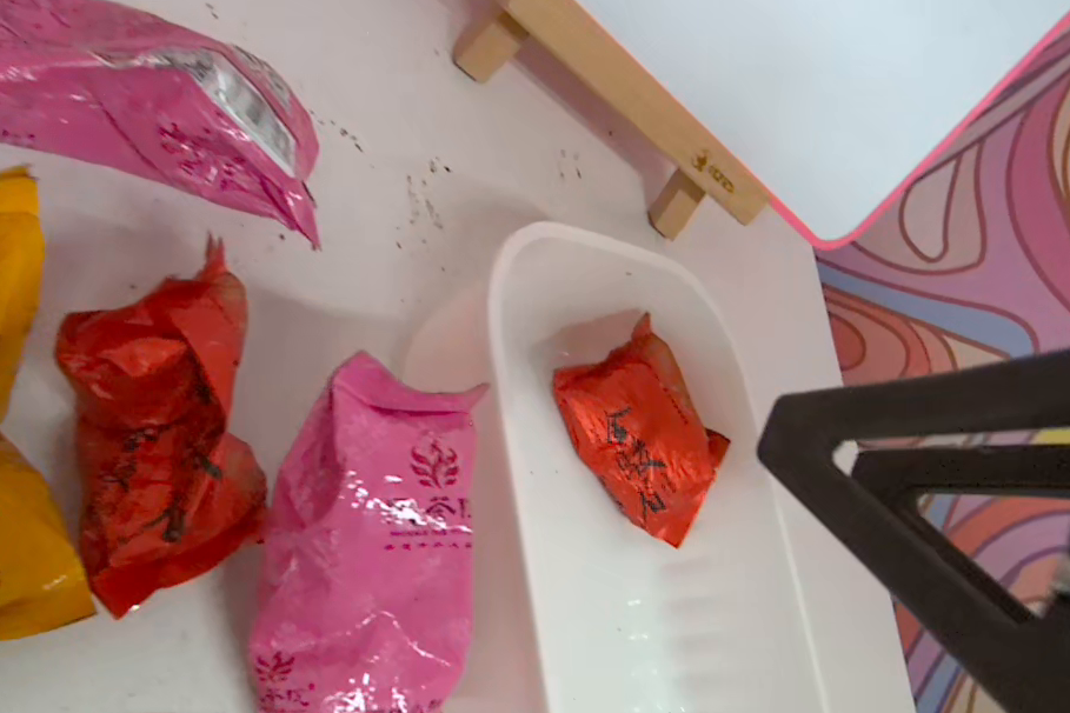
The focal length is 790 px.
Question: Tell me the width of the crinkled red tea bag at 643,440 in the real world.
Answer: 5.1 centimeters

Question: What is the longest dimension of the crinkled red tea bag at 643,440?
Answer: 7.7 centimeters

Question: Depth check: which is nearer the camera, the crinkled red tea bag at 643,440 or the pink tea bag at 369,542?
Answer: The pink tea bag

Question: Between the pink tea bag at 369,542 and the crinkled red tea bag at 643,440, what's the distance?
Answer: 18.2 centimeters

